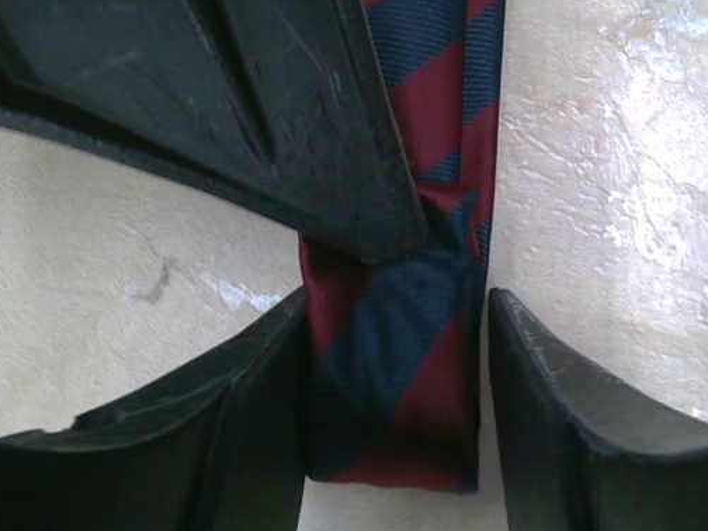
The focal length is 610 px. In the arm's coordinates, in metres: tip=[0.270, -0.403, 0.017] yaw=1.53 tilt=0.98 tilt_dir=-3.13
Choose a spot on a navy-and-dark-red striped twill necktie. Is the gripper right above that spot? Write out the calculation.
Navy-and-dark-red striped twill necktie: pixel (392, 311)
Where the gripper would land: (406, 300)
Offset right in the picture ≈ 0.000 m
Offset up in the picture ≈ -0.002 m
Picture right, in the arm's axes = (cos(yaw), sin(yaw)) = (cos(1.53), sin(1.53)) = (0.041, 0.999)
Picture up, in the arm's axes = (-sin(yaw), cos(yaw)) = (-0.999, 0.041)
Move = offset right * picture right + offset up * picture up = 0.000 * (0.041, 0.999) + (-0.002) * (-0.999, 0.041) = (0.002, 0.000) m
Target = tip + move = (0.270, -0.403) + (0.002, 0.000) = (0.272, -0.403) m
Distance to move = sqrt(0.002^2 + 0.000^2) = 0.002 m
Lined up (within 0.02 m)? 0.002 < 0.02, so yes
